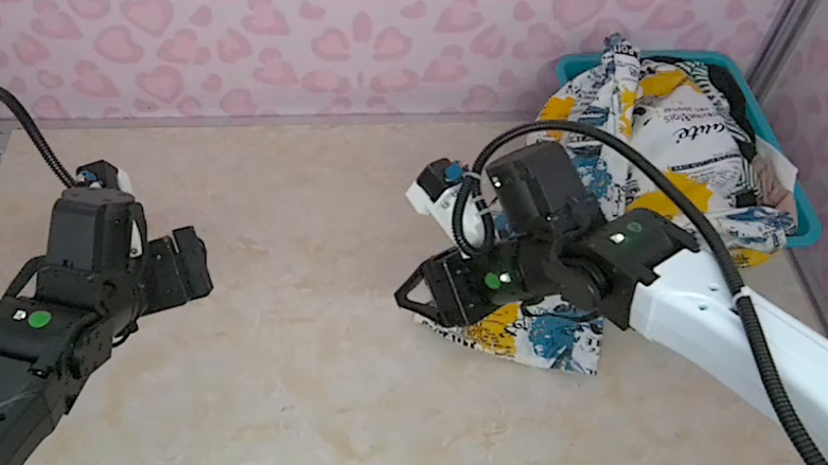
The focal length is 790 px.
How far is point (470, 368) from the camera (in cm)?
96.5
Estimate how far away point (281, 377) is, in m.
0.959
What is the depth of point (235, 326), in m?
1.010
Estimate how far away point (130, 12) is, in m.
1.117
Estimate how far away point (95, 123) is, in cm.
125.7
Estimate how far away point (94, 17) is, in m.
1.121
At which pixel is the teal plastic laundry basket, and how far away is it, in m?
(567, 69), 1.156 m
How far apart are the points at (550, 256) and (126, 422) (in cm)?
56.1
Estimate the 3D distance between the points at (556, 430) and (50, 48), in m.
0.864
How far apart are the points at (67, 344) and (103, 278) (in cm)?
6.8
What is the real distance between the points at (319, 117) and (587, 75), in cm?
41.7
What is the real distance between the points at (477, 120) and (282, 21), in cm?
35.0
